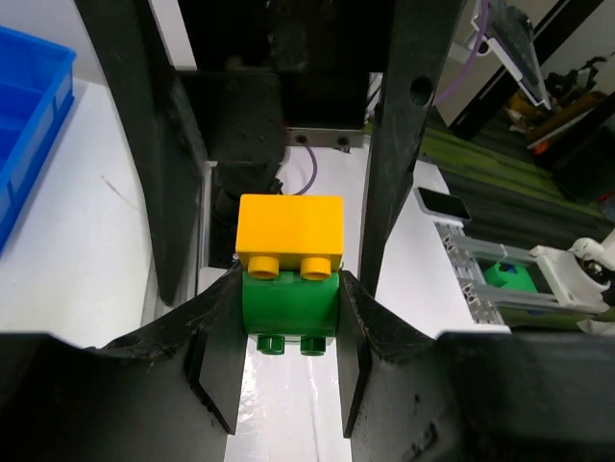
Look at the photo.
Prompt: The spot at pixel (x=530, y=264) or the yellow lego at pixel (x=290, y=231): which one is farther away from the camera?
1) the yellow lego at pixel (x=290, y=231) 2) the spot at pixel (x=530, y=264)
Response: 2) the spot at pixel (x=530, y=264)

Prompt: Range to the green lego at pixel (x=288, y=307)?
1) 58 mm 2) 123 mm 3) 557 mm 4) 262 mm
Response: 2) 123 mm

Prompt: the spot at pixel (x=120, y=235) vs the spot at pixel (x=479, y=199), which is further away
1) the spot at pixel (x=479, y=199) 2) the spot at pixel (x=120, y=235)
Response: 1) the spot at pixel (x=479, y=199)

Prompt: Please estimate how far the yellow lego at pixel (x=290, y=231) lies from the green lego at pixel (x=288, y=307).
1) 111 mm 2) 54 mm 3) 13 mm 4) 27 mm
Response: 4) 27 mm

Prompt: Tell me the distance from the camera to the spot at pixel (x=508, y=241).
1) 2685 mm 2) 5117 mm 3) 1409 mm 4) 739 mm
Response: 1) 2685 mm

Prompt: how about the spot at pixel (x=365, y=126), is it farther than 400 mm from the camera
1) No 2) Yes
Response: 1) No

